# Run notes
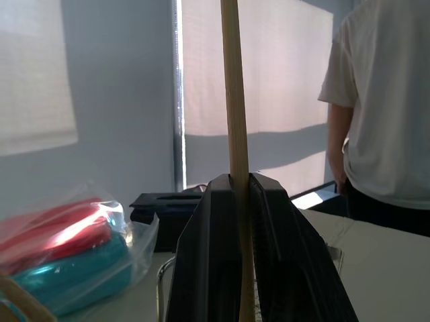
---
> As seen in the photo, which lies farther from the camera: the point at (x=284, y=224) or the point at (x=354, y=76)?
The point at (x=354, y=76), I'd say.
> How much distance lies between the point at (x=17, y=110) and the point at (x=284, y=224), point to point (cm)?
Approximately 73.8 cm.
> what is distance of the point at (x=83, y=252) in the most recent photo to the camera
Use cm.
It's 35.9 cm away.
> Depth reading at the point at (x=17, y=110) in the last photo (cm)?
I'd estimate 61.2 cm.
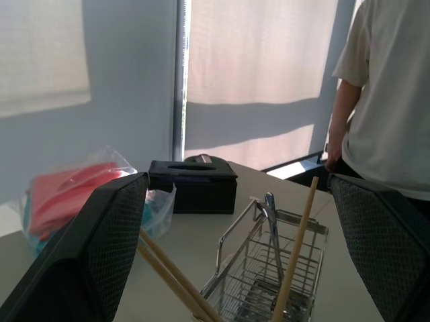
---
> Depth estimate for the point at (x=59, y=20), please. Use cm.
That's 63.8 cm.
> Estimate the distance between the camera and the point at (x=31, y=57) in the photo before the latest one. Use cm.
Estimated at 62.1 cm.
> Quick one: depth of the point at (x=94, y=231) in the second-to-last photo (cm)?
38.6 cm, roughly.
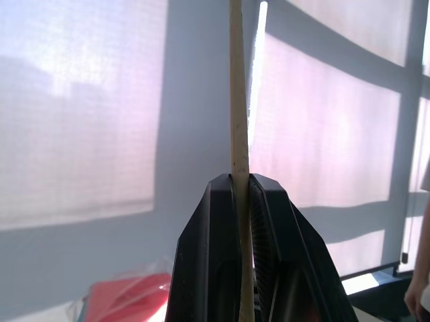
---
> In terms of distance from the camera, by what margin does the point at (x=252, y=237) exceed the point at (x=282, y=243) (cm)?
The point at (x=252, y=237) is farther by 2.1 cm.
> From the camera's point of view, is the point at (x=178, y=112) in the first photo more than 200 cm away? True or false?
False
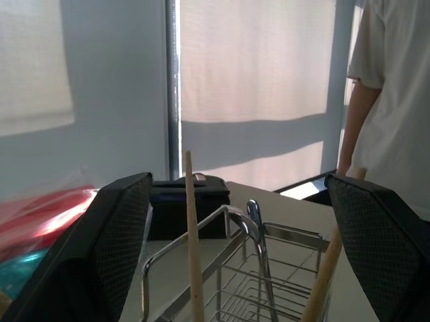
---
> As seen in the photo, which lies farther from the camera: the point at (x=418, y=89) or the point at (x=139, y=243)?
The point at (x=418, y=89) lies farther out.
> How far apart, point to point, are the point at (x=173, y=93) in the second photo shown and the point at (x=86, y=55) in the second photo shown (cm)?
~32.6 cm
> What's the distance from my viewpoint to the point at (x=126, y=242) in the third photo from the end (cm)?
Roughly 7.8 cm from the viewpoint.
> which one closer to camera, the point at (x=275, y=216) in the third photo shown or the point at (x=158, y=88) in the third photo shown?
That would be the point at (x=275, y=216) in the third photo shown.
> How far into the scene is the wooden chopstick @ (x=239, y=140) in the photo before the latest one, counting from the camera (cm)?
It's roughly 9.9 cm from the lens.
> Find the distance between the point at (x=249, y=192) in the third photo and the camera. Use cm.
The point at (x=249, y=192) in the third photo sits about 9.1 cm away.
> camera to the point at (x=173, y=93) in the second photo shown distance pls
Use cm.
The point at (x=173, y=93) in the second photo shown sits about 96.8 cm away.
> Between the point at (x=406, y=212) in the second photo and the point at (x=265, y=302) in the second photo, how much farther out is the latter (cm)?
Looks like 27.2 cm.
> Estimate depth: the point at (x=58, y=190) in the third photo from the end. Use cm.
About 47.3 cm.
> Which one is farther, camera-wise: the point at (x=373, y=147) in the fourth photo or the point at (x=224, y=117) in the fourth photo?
That's the point at (x=224, y=117) in the fourth photo.
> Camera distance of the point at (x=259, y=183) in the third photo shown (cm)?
That's 8.2 cm.
